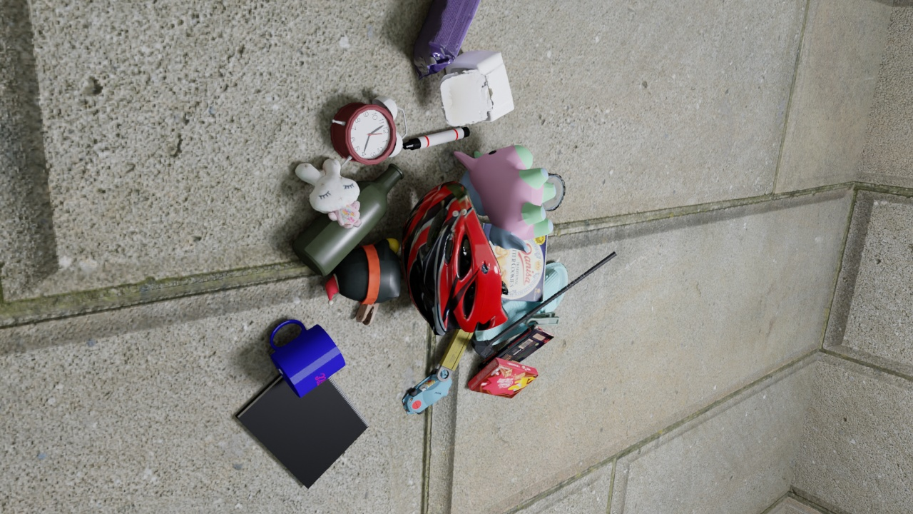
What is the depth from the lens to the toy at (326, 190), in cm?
96.5
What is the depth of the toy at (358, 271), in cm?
104.1
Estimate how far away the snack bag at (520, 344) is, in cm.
132.5
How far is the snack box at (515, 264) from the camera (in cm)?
124.6
